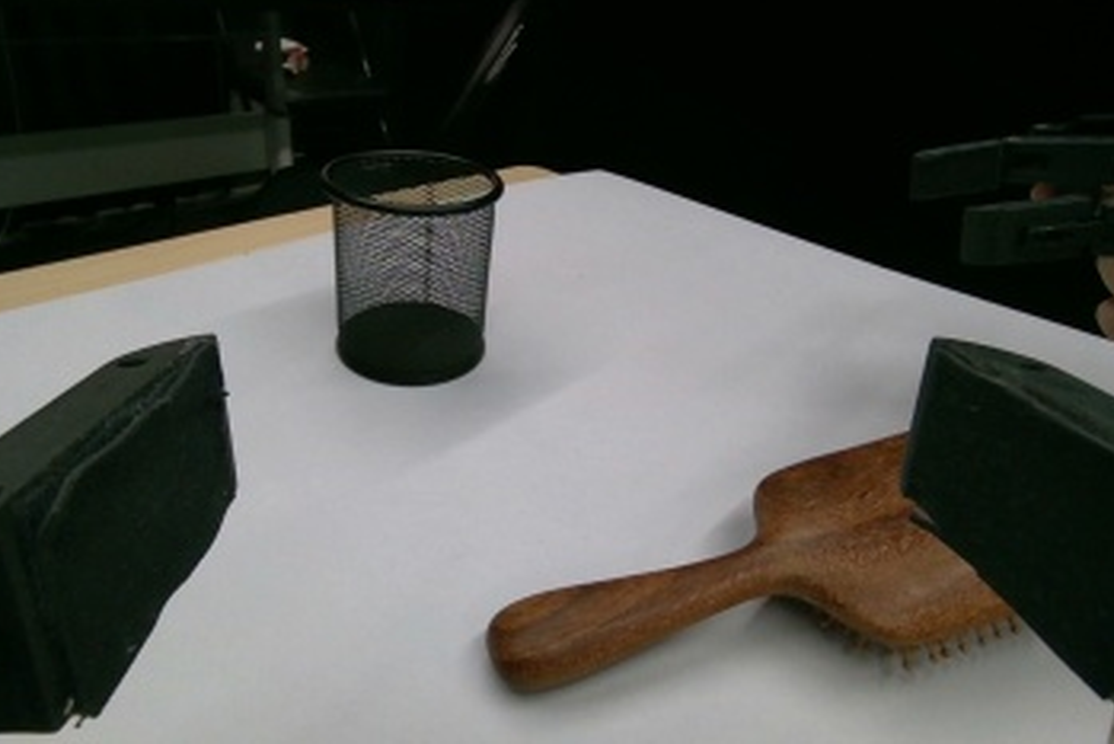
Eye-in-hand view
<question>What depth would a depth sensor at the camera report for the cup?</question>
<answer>34.9 cm</answer>
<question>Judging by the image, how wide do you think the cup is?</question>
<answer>7.5 cm</answer>
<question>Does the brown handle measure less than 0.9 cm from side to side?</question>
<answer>no</answer>
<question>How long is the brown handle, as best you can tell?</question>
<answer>10.5 cm</answer>
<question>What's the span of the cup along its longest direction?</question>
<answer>12.5 cm</answer>
